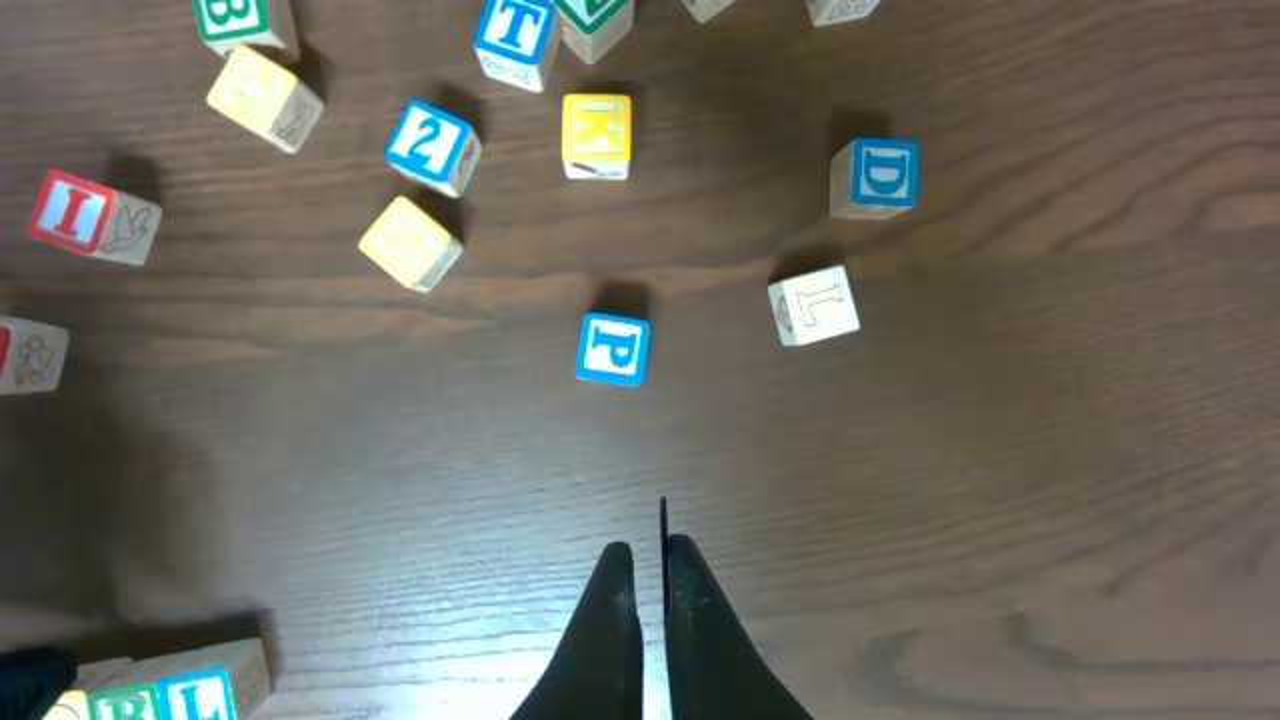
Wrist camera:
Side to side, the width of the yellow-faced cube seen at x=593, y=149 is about 0.030 m.
